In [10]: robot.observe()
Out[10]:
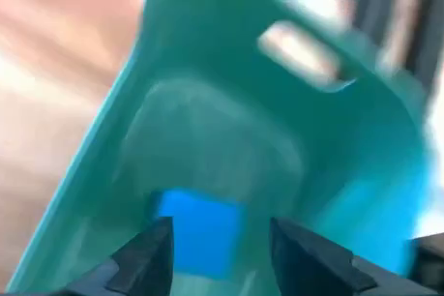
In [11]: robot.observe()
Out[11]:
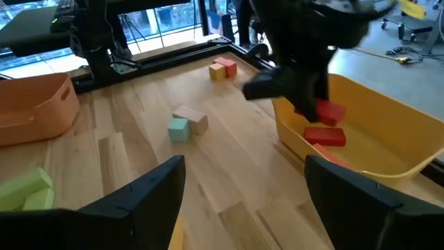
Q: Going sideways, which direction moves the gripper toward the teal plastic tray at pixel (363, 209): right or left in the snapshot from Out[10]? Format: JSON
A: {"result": "right"}
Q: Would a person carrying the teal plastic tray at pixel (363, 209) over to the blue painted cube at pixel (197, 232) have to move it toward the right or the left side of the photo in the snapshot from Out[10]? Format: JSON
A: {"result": "left"}
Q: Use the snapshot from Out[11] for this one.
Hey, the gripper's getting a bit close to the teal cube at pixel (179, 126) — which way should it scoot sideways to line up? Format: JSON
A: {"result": "left"}
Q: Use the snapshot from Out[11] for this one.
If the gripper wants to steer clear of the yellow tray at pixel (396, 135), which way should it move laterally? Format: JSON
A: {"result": "left"}
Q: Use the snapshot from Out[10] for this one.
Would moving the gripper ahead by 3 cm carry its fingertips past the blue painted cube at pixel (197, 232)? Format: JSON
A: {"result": false}
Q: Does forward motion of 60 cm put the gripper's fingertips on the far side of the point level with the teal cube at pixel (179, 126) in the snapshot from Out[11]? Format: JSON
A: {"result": true}
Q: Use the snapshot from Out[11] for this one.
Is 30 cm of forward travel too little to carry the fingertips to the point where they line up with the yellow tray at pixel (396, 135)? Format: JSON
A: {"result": false}
